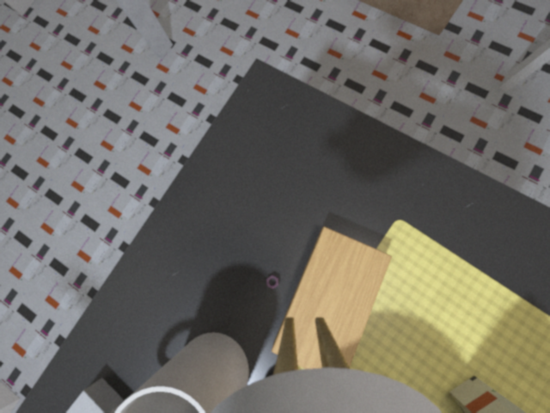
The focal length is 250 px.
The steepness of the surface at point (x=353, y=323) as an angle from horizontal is 0°.
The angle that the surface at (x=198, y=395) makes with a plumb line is 0°.
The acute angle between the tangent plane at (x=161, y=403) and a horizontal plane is 90°.
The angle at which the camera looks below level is 80°.
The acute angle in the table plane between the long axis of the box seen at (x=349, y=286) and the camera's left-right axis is 66°.
